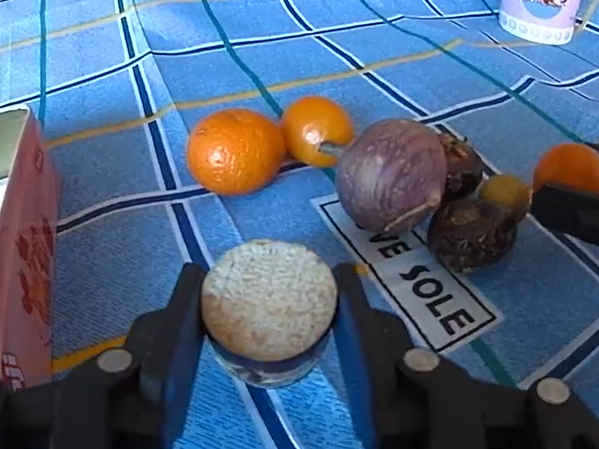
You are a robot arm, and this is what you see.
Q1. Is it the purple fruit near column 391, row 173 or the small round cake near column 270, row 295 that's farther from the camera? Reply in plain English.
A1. My answer is the purple fruit.

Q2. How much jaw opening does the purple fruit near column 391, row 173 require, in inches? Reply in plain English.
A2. Around 1.8 inches, I'd say.

